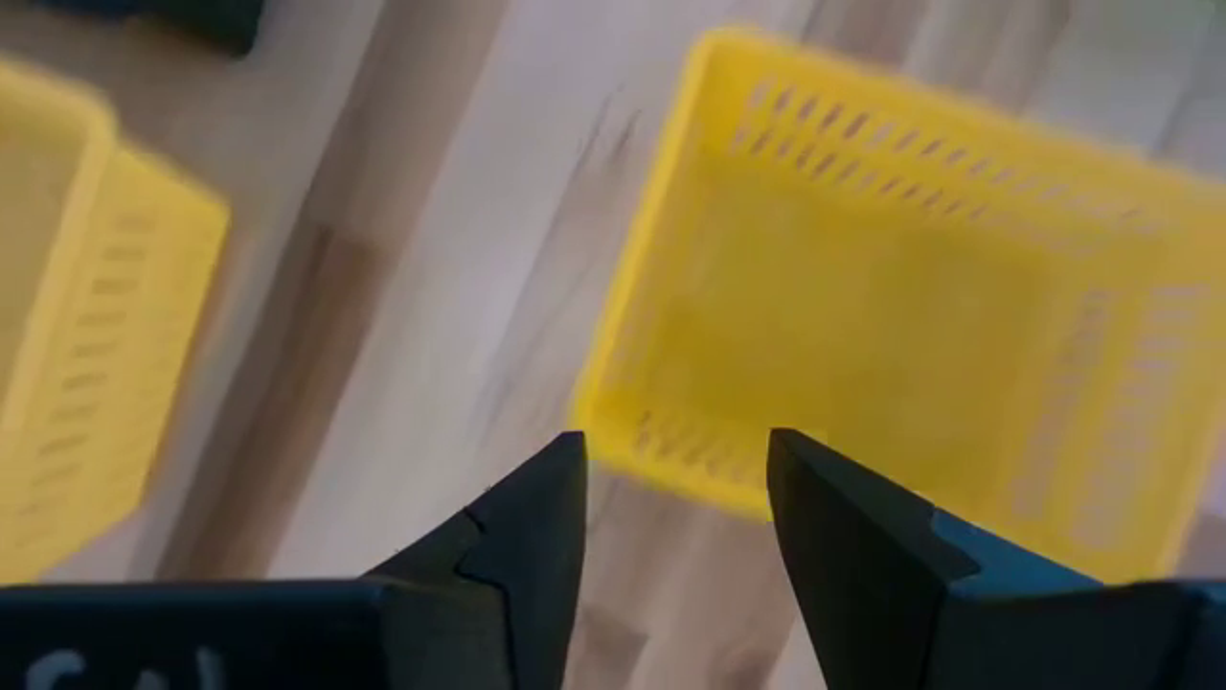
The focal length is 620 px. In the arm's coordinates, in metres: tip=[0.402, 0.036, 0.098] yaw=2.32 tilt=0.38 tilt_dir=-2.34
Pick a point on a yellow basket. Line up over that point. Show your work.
Yellow basket: at (922, 278)
Spot straight below the gripper: (659, 422)
Offset right in the image ≈ 0.090 m
Offset up in the image ≈ 0.046 m
Image right, in the arm's axes = (cos(yaw), sin(yaw)) = (cos(2.32), sin(2.32)) = (-0.681, 0.732)
Image up, in the arm's axes = (-sin(yaw), cos(yaw)) = (-0.732, -0.681)
Move = offset right × image right + offset up × image up = 0.090 × (-0.681, 0.732) + 0.046 × (-0.732, -0.681) = (-0.095, 0.035) m
Target = tip + move = (0.402, 0.036) + (-0.095, 0.035) = (0.307, 0.071) m
Length of the move = √((-0.095)² + 0.035²) = 0.101 m
Lined up to begin with (within 0.02 m)? 0.101 ≥ 0.02, so no
